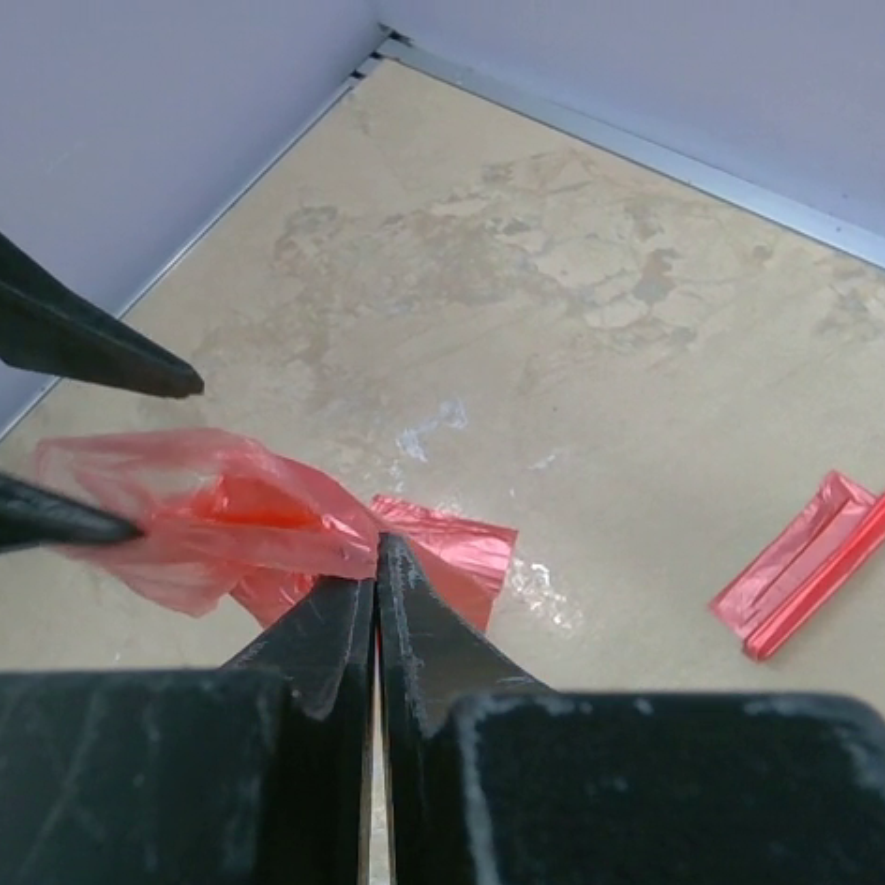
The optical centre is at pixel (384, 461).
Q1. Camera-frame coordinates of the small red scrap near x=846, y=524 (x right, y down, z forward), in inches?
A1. (10.4, 1.4, 16.4)

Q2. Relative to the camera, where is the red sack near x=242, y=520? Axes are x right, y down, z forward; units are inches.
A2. (-1.2, 0.5, 6.4)

